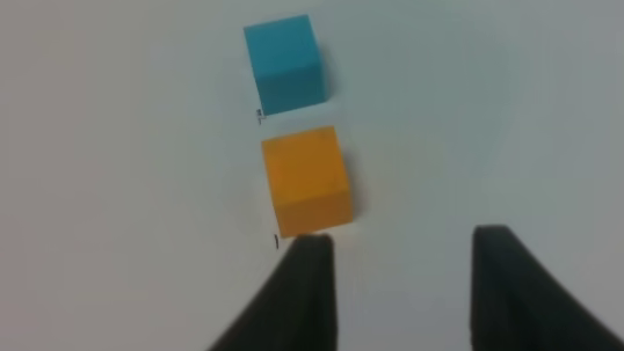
| camera proximity the orange block vs the blue cube | The orange block |
| the orange block grasp width | 0.040 m |
| the blue cube width | 0.041 m |
